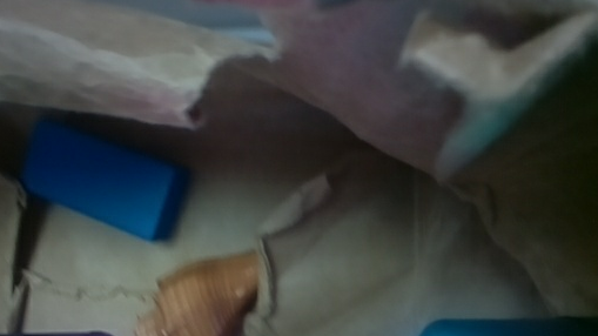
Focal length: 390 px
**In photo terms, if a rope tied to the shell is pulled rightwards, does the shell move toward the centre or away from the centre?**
Toward the centre

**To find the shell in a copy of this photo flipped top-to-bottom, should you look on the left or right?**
Left

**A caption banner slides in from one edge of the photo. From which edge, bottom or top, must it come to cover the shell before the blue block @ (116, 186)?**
Bottom

